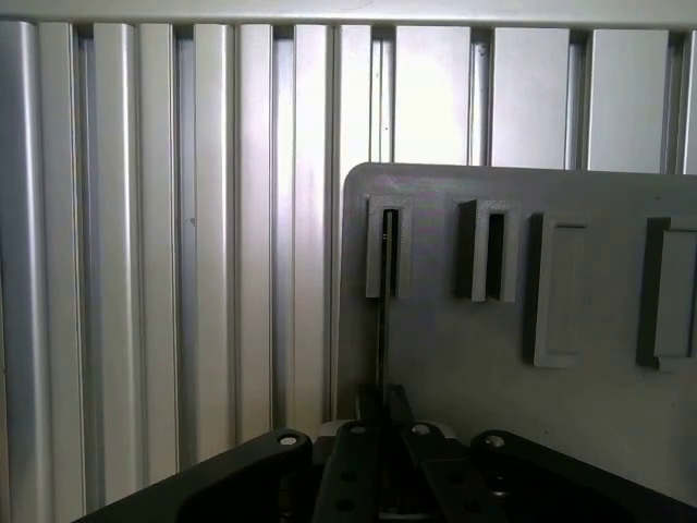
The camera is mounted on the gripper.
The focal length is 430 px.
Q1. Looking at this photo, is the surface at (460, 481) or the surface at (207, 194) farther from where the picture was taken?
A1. surface at (207, 194)

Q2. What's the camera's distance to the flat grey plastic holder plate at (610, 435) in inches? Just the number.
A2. 6.7

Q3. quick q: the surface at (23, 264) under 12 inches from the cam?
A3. yep

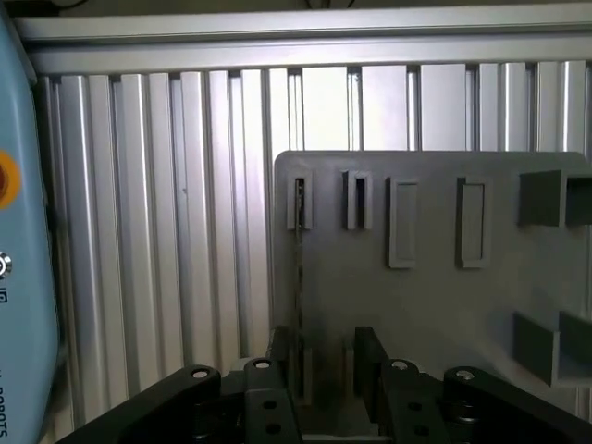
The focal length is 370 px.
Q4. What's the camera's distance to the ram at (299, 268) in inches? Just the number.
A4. 9.4

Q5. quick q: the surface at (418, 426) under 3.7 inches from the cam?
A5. yep

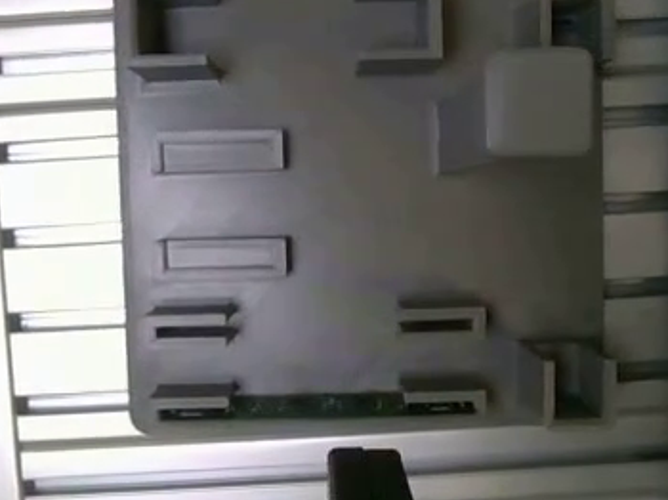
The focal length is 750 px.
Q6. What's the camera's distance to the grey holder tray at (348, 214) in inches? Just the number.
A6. 13.3

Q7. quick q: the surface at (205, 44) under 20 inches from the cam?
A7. yep

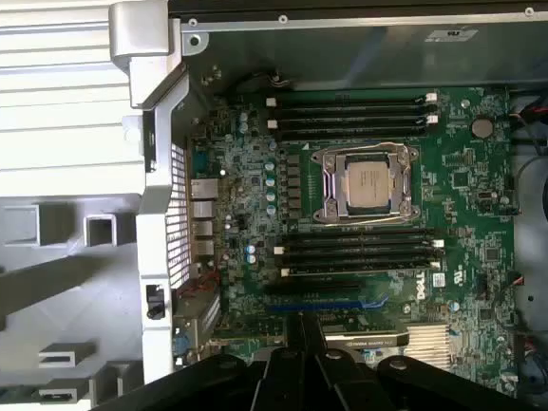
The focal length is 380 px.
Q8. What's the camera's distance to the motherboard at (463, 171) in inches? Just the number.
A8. 14.1

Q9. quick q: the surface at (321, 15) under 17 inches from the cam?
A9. yep

